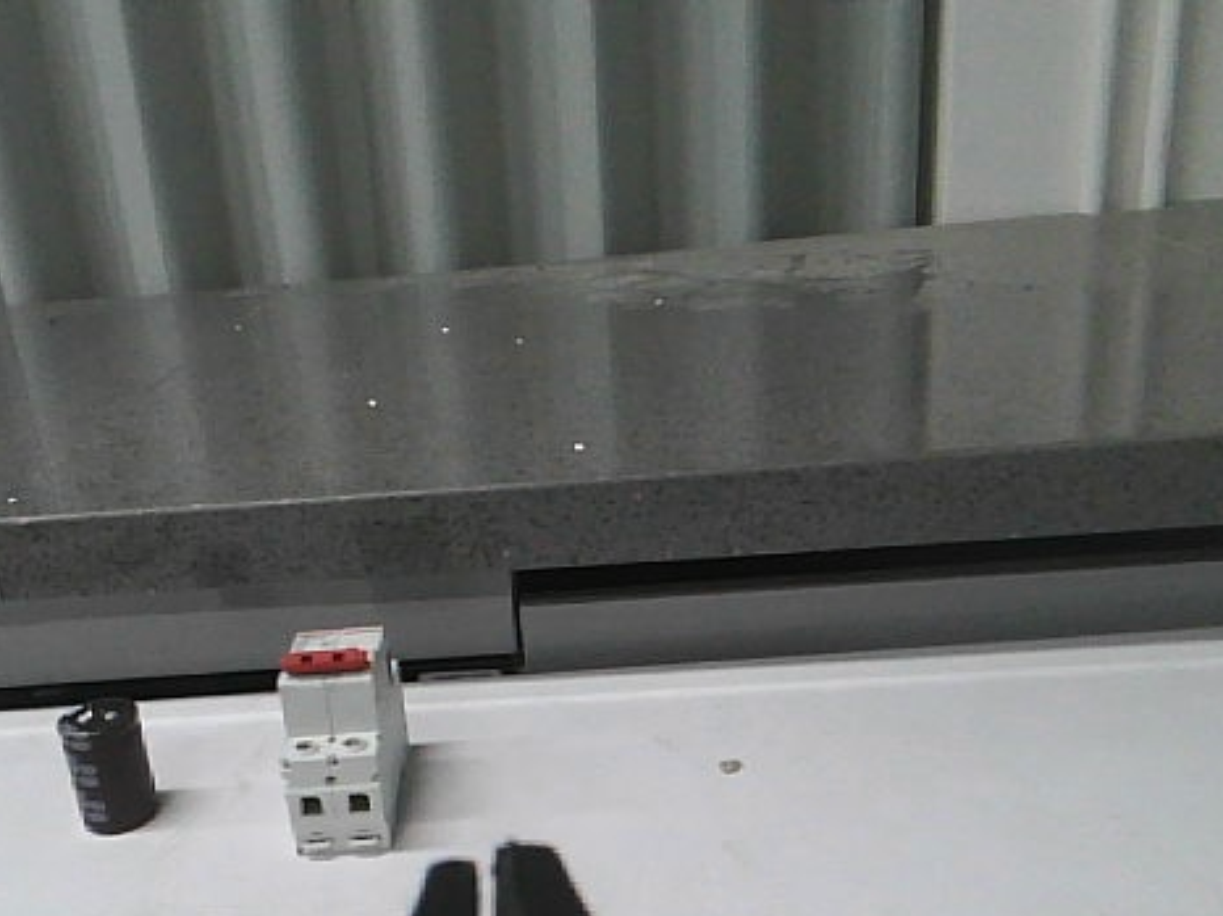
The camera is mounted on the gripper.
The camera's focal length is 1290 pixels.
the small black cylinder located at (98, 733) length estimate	5 centimeters
